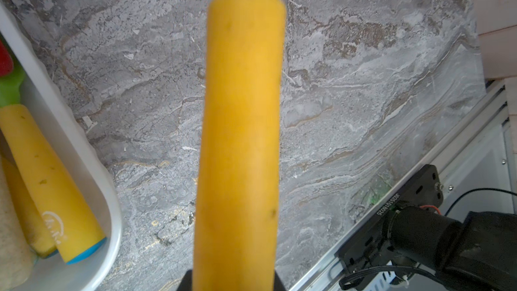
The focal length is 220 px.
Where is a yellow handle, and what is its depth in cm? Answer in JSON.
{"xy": [77, 232], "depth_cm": 13.6}
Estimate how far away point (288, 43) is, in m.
0.227
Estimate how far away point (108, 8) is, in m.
0.169
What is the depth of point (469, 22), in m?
0.325
